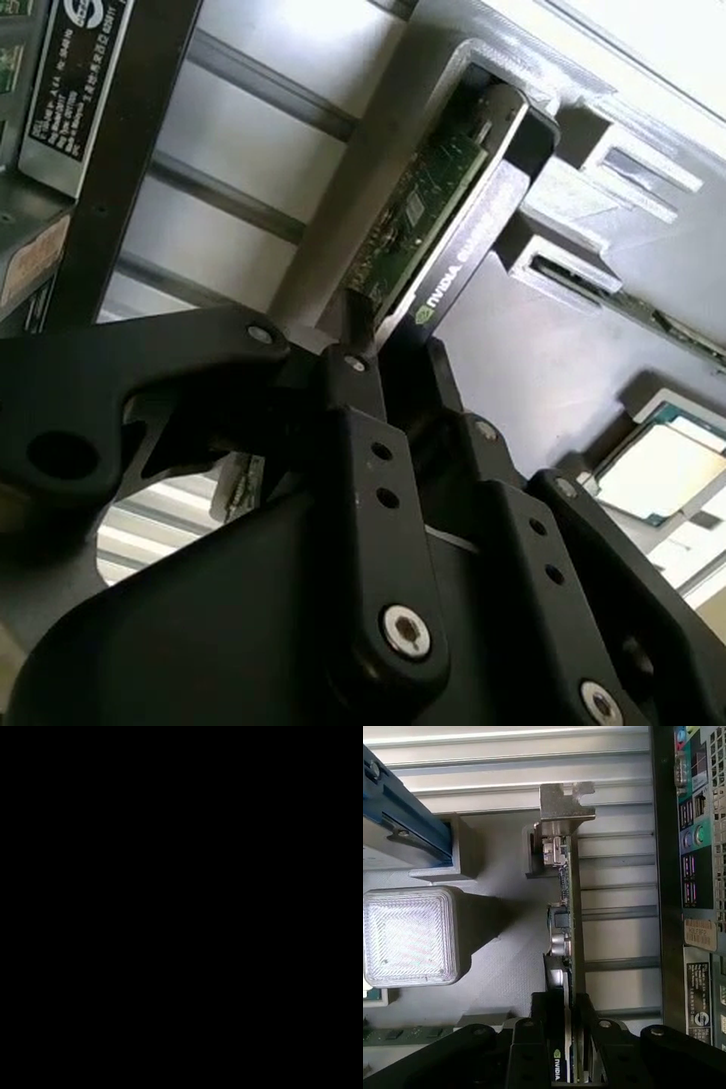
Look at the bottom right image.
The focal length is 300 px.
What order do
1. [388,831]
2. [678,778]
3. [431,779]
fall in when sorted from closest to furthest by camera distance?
[388,831] < [678,778] < [431,779]

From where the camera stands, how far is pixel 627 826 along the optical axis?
22.9 centimetres

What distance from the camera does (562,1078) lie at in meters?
0.154

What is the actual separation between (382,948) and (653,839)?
205 mm

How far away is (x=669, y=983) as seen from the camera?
21.3 cm

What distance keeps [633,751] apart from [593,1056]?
21.6 cm

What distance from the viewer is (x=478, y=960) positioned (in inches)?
8.73

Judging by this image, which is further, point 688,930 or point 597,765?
point 597,765

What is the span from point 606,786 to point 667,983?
0.153 meters

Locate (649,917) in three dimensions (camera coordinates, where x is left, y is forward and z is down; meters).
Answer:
(-0.080, 0.230, 0.008)

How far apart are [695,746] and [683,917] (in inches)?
4.30

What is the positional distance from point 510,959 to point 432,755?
0.548 feet

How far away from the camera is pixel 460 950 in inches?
3.57

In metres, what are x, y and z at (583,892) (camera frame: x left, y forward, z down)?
(-0.030, 0.229, -0.012)

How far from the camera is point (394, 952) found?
8.5 centimetres

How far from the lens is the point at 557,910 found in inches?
6.48

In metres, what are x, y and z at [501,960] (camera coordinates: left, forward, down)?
(0.032, 0.222, 0.039)

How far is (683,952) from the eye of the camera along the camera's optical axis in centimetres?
21.2

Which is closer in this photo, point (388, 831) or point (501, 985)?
point (388, 831)

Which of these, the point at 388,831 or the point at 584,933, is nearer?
the point at 388,831

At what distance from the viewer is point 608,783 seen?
22.9 cm

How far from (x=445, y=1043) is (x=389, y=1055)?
0.533 ft

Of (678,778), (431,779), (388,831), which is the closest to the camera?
(388,831)
